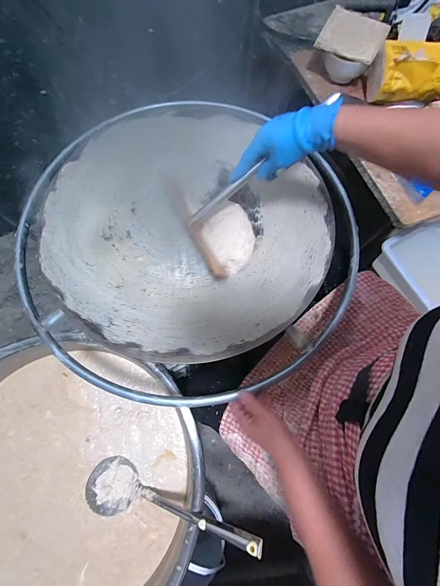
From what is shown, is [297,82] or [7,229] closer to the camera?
[297,82]

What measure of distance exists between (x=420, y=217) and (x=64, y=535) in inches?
39.33

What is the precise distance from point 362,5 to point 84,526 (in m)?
1.452

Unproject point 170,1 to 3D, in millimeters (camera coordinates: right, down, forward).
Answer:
(-136, -807, 715)

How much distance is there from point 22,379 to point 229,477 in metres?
0.697

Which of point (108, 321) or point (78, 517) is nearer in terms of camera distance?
point (108, 321)

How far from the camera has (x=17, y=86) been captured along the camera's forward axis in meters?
0.733

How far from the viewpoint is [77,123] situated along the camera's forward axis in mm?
879

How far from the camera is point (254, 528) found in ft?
2.628

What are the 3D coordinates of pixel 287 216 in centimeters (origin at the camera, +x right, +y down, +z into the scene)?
(13.7, -15.5, 52.3)

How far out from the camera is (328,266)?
49.3 cm

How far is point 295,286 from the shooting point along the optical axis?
476mm

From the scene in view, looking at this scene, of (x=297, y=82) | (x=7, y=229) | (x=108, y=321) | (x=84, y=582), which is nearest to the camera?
(x=108, y=321)

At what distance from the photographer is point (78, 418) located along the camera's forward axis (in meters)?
0.600

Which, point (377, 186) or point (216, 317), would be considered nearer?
point (216, 317)

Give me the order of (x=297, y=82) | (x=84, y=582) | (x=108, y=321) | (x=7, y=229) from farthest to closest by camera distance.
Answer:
(x=7, y=229) → (x=297, y=82) → (x=84, y=582) → (x=108, y=321)

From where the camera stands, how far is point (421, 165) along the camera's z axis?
1.110 ft

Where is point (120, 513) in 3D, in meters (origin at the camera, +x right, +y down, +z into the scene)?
(-0.212, 0.470, 0.551)

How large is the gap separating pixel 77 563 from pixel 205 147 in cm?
90.6

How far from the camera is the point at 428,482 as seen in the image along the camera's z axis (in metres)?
0.194

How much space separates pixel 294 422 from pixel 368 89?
2.601 feet

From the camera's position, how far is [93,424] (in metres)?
0.599

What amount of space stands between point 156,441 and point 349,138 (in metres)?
0.681
